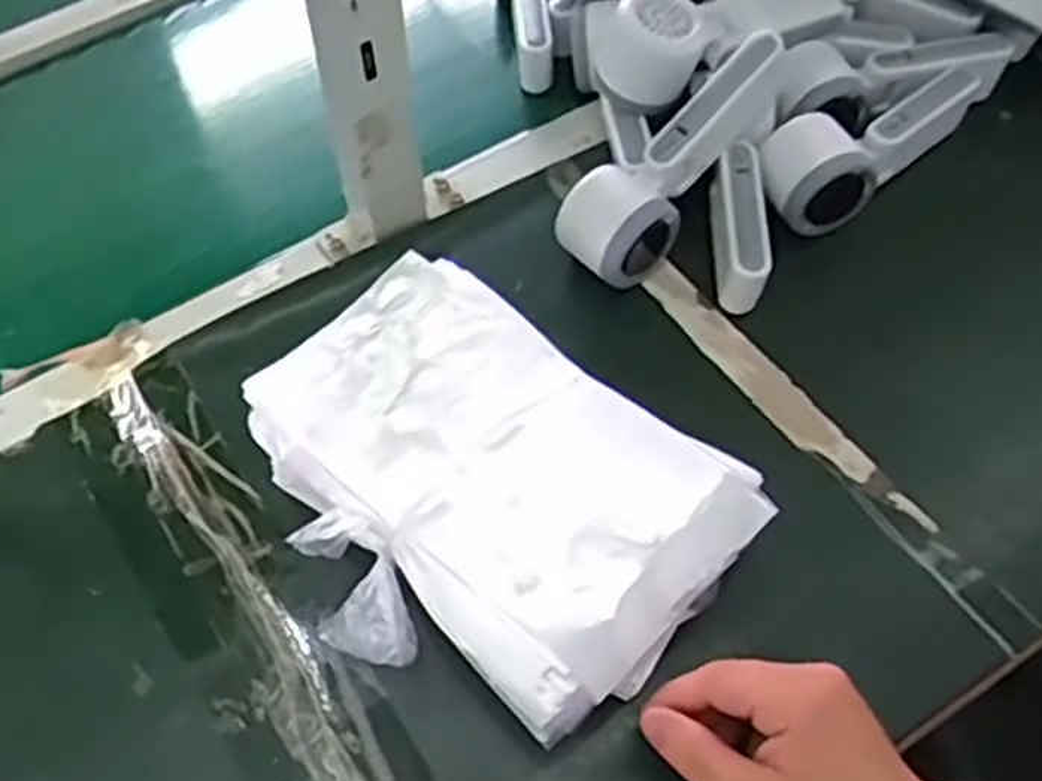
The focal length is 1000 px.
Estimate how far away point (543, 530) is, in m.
0.484
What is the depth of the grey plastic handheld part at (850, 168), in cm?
64.8
